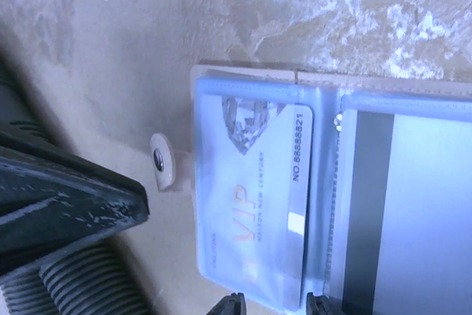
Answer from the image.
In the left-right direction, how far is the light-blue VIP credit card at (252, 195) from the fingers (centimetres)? Left by 0.9 cm.
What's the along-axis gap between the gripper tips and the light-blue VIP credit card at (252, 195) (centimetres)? Approx. 4.2 cm.
